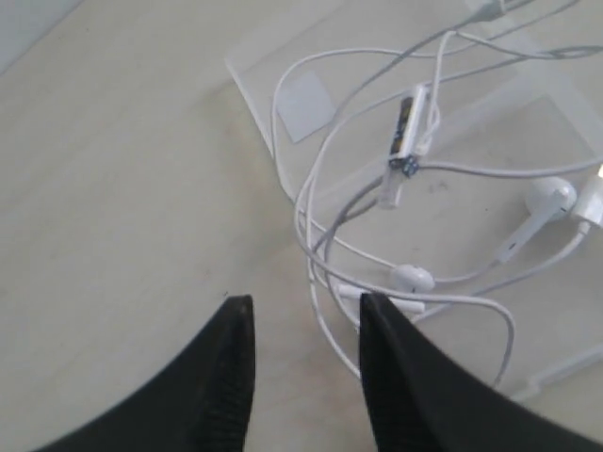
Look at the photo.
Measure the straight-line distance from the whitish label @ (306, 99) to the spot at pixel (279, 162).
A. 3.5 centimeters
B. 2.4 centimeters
A. 3.5 centimeters

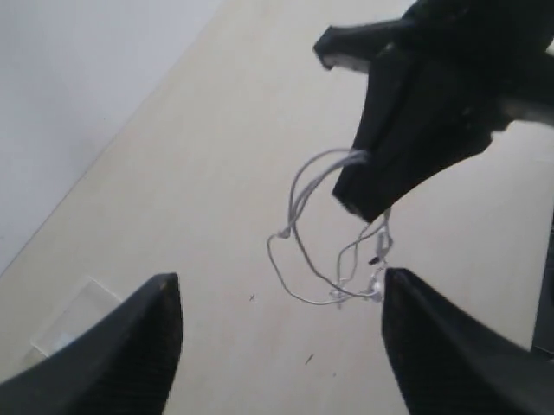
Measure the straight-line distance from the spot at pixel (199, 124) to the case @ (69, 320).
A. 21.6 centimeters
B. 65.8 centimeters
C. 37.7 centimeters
C. 37.7 centimeters

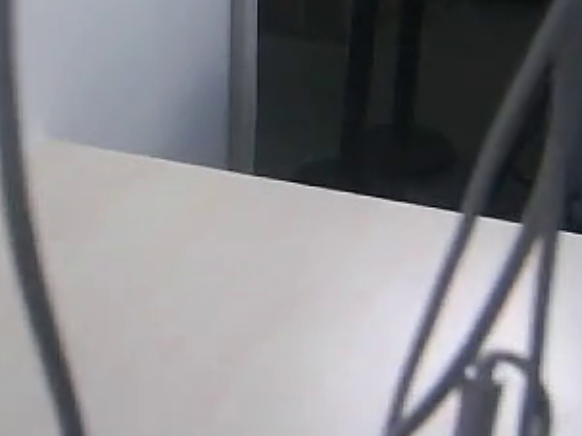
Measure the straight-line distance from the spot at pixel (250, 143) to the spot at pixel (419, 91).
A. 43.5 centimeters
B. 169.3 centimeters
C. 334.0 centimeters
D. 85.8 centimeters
B. 169.3 centimeters

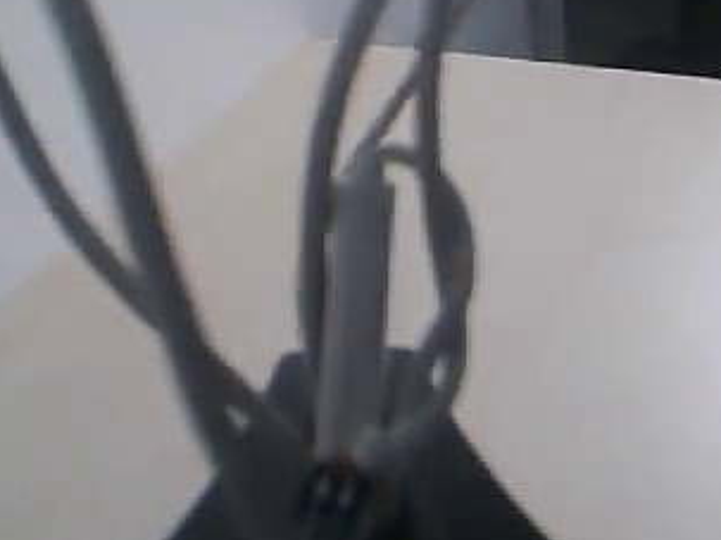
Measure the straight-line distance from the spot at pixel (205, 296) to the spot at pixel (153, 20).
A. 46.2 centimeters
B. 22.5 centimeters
B. 22.5 centimeters

